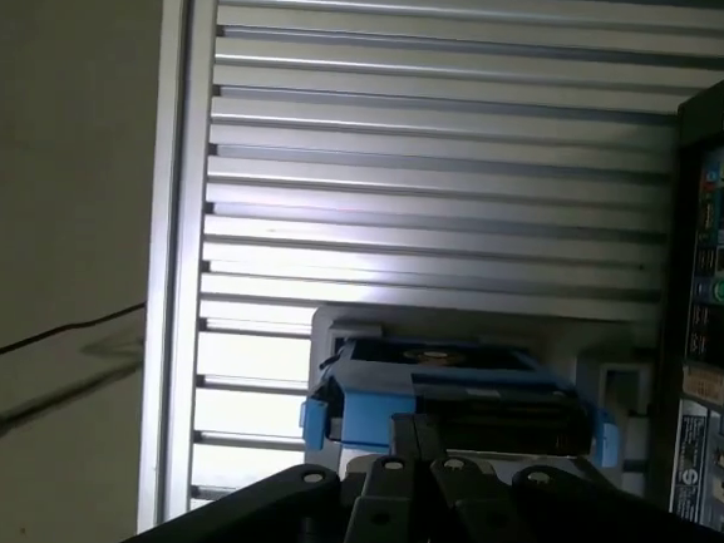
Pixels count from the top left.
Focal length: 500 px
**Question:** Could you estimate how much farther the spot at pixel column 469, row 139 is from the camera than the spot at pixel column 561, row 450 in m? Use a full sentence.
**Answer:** From the viewpoint, the spot at pixel column 469, row 139 is farther than the spot at pixel column 561, row 450 by approximately 0.150 m.

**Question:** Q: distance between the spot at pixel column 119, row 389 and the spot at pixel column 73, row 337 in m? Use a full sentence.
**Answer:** The distance from the spot at pixel column 119, row 389 to the spot at pixel column 73, row 337 is 0.163 m.

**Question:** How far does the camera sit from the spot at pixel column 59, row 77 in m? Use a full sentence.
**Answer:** Along the camera's viewing axis, the spot at pixel column 59, row 77 is 1.177 m out.

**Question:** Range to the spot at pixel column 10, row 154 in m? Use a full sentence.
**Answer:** The z-distance from the camera to the spot at pixel column 10, row 154 is 1.186 m.

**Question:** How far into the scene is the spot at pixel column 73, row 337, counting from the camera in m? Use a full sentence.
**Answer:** The camera sees the spot at pixel column 73, row 337 at a depth of 1.163 m.

